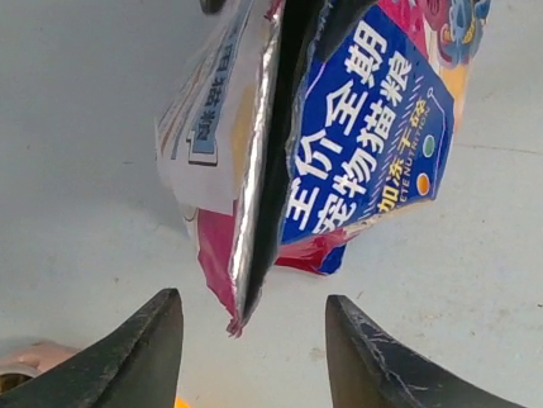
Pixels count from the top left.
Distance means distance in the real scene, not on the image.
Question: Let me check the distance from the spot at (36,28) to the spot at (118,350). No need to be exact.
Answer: My estimate is 532mm.

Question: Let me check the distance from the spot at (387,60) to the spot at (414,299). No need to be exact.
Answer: My estimate is 229mm.

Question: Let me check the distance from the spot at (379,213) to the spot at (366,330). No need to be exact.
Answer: My estimate is 150mm.

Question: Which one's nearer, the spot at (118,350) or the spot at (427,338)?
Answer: The nearer one is the spot at (118,350).

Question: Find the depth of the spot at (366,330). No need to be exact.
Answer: Estimated at 113mm.

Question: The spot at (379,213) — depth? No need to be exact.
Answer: It's 258mm away.

